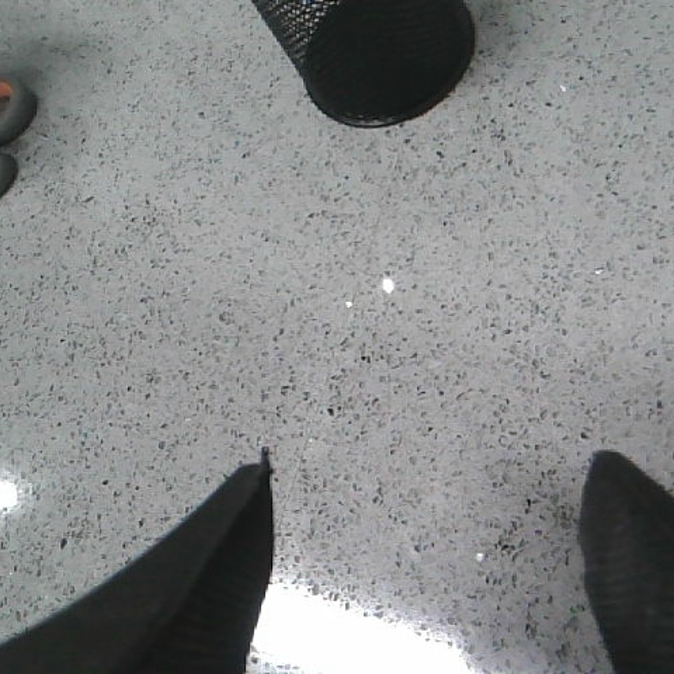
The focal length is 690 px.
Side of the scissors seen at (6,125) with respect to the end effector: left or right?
Left.
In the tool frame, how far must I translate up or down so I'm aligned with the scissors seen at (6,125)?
Up 0.040 metres.
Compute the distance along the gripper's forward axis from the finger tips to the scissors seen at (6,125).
About 0.283 metres.
